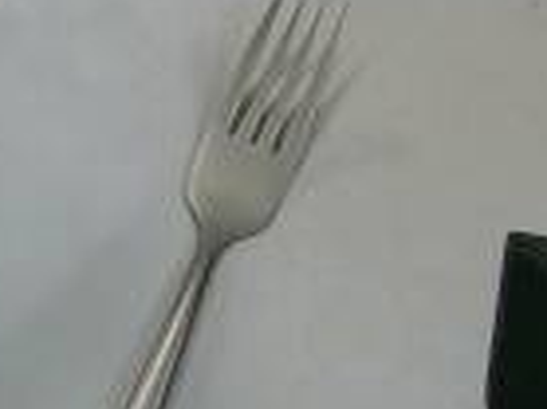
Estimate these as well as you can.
greater camera distance (the point at column 430, row 96, the point at column 151, row 351) ... The point at column 430, row 96.
the point at column 45, row 127 observed depth ... 20.4cm.
direct distance the point at column 147, row 25–the point at column 57, row 186 ... 5.5cm.
